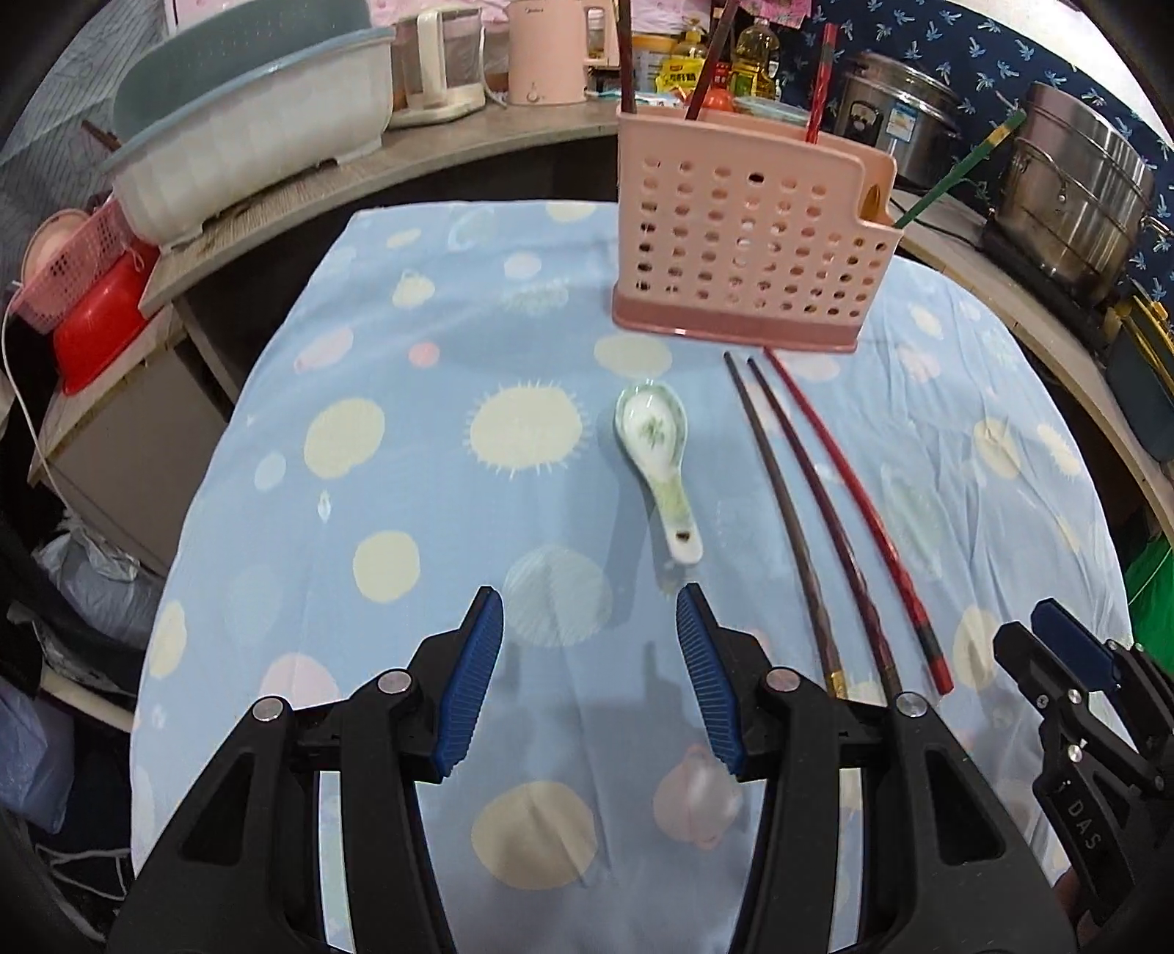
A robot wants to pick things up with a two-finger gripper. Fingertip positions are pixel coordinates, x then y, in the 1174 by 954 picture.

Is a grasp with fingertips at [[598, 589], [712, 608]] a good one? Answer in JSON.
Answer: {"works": false, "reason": "off_balance"}

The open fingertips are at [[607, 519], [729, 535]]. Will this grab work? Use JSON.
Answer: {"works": true}

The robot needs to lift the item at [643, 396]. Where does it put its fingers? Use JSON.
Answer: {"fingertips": [[622, 495], [707, 487]]}

